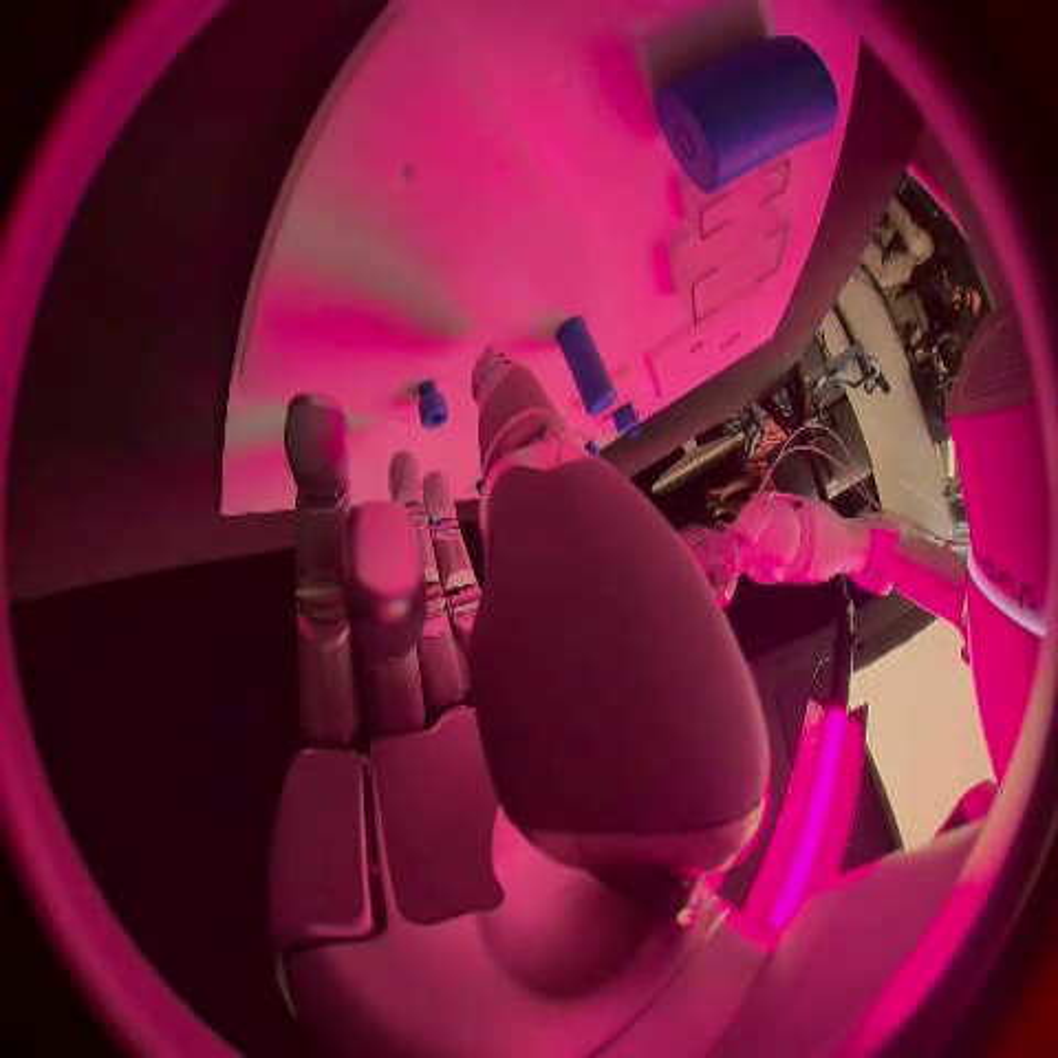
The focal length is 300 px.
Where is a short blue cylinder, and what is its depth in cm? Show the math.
Position in the image: (589, 373)
Edges: (567, 322), (604, 409)
Apparent span = √((604 - 567)² + (409 - 322)²) = 95 px
Real span ≈ 3.9 cm
Depth = focal length · real span / apparent span = 300 · 3.9 / 95 = 12.3 cm
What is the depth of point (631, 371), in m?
0.216
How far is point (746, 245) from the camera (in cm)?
10.1
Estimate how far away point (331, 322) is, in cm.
8.2
